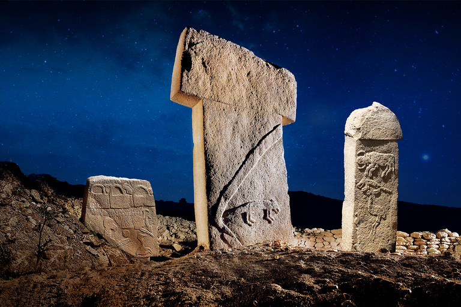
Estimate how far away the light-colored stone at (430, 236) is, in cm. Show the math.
Opposite edges: (422, 235), (436, 235)
Physical size ~ 26.3 cm
Size in pixels = 436 - 422 = 14 px
Focal length ~ 260 px
Distance = focal length * physical size / size in pixels = 260 * 26.3 / 14 = 488.4 cm
